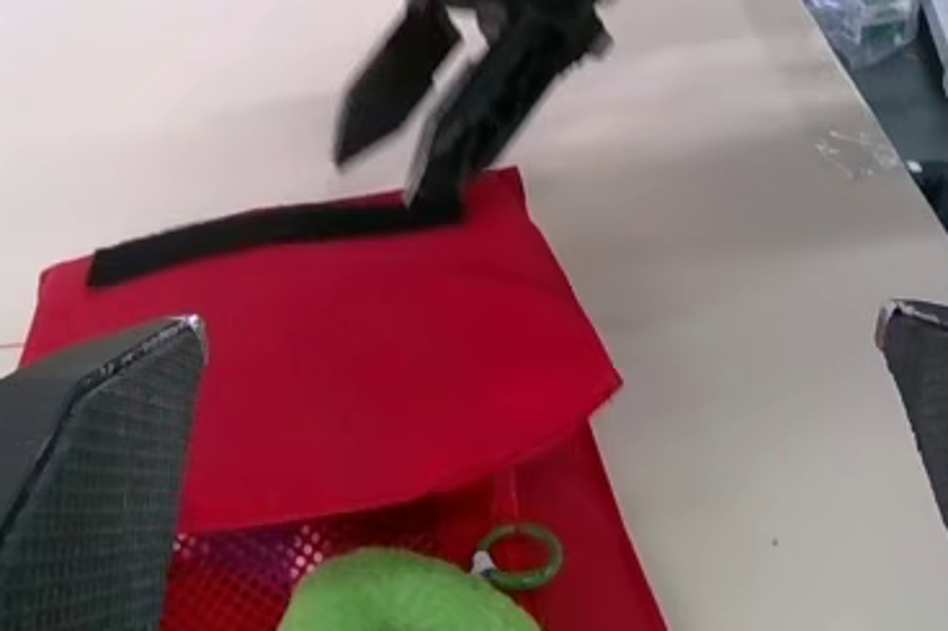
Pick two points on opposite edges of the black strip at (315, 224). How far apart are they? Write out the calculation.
True size ≈ 11.8 cm
Edges: (90, 264), (448, 201)
Size in the image = √((448 - 90)² + (264 - 201)²) = 364 px
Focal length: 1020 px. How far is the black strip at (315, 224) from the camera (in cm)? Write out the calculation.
Distance = focal length · true size / size in the image = 1020 · 11.8 / 364 = 33.1 cm
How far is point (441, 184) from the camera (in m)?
0.33
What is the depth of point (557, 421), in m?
0.25
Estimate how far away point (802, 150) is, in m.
0.40
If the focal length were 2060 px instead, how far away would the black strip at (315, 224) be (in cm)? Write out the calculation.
Distance = focal length · true size / size in the image = 2060 · 11.8 / 364 = 66.8 cm
